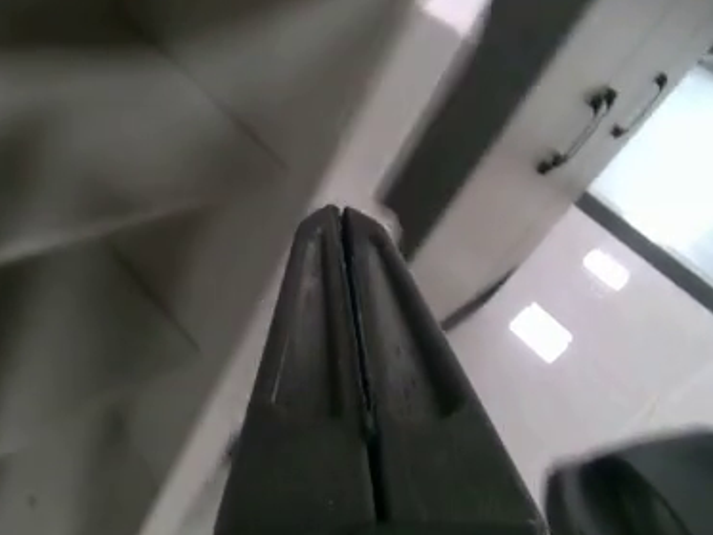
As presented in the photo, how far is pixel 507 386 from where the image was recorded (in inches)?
50.42

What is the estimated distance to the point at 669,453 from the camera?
0.327 m

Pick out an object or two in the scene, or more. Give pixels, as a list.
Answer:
- interior shelves (121, 216)

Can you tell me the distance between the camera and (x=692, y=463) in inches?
12.78

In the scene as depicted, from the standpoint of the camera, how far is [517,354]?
1.366 metres

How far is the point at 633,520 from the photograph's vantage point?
0.313 metres

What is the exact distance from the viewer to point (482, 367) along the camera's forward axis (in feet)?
4.189
